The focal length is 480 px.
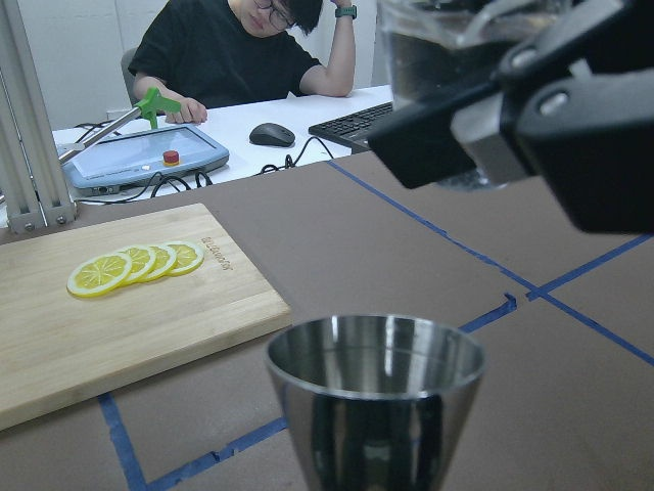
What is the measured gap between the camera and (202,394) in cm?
35.7

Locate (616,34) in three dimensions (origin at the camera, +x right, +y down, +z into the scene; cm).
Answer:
(5.2, -3.9, 8.5)

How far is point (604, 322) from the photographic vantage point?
0.445 metres

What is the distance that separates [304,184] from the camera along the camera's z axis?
0.682 meters

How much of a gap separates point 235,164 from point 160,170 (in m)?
0.166

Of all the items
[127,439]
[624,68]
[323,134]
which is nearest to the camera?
[624,68]

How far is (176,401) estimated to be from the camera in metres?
0.351

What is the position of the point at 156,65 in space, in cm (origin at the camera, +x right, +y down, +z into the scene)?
(-49.4, -52.7, 137.3)

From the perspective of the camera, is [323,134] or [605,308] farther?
[323,134]

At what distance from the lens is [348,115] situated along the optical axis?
126.3 cm

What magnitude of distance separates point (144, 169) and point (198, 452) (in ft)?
2.242

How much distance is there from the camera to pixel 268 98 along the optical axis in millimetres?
1507

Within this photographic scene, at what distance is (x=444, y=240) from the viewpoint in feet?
1.847

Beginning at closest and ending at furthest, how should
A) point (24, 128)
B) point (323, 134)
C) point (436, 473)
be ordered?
point (436, 473), point (24, 128), point (323, 134)

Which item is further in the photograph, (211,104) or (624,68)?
(211,104)

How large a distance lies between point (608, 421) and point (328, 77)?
129.9 centimetres

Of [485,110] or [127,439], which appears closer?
[485,110]

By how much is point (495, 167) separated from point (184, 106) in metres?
1.197

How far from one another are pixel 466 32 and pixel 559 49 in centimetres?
2.3

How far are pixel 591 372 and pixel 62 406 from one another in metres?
0.409

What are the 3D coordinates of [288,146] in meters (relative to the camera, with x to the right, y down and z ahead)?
(-0.090, -0.233, 1.094)

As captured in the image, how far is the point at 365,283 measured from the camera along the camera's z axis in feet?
1.588

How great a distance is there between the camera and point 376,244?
549mm
